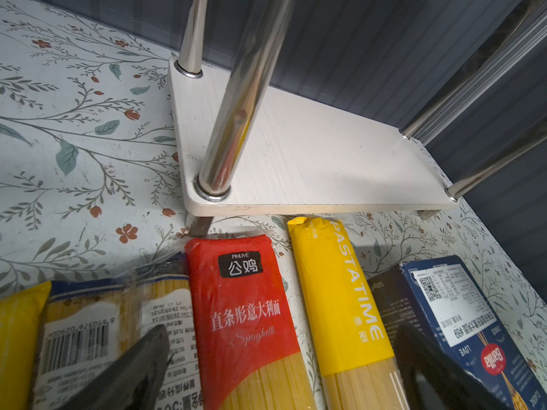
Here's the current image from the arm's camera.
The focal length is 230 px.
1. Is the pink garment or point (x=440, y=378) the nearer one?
No pink garment in view
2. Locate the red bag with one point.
(x=244, y=312)
